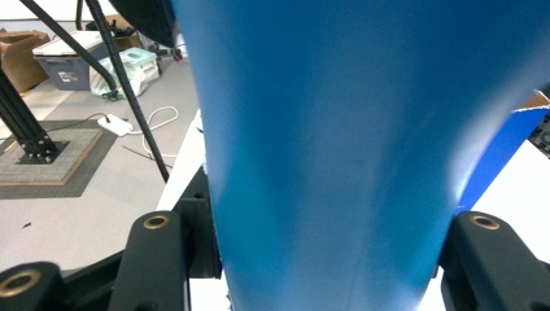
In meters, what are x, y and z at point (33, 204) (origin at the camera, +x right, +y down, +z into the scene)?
(-1.106, 0.226, 1.281)

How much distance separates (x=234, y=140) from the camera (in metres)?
0.053

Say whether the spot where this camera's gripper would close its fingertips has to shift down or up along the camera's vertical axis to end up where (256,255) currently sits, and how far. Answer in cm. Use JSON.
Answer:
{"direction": "down", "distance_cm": 1.7}

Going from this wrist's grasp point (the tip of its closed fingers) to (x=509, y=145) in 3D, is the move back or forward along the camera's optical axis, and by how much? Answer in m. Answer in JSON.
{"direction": "forward", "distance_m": 0.150}

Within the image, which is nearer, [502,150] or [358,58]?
[358,58]

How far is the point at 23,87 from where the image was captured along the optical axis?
2.061m

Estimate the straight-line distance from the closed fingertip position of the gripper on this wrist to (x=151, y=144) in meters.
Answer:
0.472

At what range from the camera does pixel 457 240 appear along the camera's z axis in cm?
7.1

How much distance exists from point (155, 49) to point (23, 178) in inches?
57.09

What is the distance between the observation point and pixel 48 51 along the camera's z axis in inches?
76.55

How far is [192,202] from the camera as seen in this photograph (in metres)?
0.082

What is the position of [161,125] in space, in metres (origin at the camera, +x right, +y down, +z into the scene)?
(-0.681, -0.180, 1.697)

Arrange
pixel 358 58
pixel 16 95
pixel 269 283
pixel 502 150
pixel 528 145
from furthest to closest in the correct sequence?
1. pixel 16 95
2. pixel 528 145
3. pixel 502 150
4. pixel 269 283
5. pixel 358 58

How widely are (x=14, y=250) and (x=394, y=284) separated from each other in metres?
1.528

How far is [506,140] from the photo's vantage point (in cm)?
25.9

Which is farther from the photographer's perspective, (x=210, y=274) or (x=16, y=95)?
(x=16, y=95)

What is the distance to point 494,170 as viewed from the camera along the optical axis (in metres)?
0.285

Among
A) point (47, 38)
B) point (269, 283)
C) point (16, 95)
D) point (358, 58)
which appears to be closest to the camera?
point (358, 58)

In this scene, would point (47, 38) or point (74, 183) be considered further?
point (47, 38)

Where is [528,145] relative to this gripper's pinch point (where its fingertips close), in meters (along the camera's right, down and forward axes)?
(0.421, -0.022, 0.361)

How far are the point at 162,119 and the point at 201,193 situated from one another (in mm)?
1795

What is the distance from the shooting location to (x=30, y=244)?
3.712 ft

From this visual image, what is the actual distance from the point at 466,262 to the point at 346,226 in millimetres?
32

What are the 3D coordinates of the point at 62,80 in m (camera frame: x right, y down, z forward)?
(-1.526, -0.534, 2.017)

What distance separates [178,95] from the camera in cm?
196.3

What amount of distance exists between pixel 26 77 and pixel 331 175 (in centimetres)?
278.7

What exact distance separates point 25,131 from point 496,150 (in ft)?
5.912
